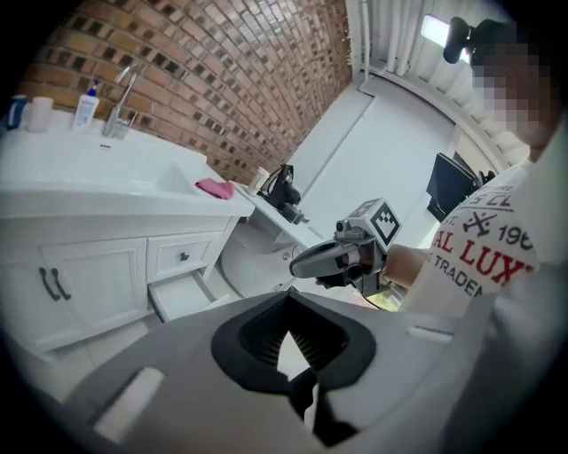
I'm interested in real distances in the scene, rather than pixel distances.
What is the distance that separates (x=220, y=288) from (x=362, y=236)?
118.3 centimetres

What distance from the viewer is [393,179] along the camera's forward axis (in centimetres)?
106.3

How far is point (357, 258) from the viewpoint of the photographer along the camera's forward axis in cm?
18.9

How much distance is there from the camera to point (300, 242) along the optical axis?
2.457 feet

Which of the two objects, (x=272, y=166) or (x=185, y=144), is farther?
(x=272, y=166)

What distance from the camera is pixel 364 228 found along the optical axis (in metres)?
0.188

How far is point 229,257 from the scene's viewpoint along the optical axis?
1068 millimetres

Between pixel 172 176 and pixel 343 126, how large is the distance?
5.244ft

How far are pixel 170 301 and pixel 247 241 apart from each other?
65.1 centimetres

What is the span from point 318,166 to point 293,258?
0.992 metres

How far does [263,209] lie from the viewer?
32.66 inches

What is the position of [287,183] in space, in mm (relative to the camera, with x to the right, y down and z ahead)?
(6, -311, 962)

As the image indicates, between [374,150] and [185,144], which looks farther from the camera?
[374,150]

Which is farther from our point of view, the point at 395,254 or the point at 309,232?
the point at 309,232

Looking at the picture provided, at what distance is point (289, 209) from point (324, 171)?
678mm

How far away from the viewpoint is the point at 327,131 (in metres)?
1.270

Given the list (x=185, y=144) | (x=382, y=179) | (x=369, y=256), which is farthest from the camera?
(x=382, y=179)

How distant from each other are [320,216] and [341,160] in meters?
0.629

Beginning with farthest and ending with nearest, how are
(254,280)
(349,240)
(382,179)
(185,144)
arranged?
(382,179) > (254,280) > (185,144) > (349,240)

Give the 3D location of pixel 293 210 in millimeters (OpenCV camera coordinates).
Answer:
(50, -103, 939)

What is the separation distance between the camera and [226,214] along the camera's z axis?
0.445 m

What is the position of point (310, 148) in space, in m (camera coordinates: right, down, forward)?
(0.265, -0.853, 1.355)

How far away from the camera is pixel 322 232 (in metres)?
1.331
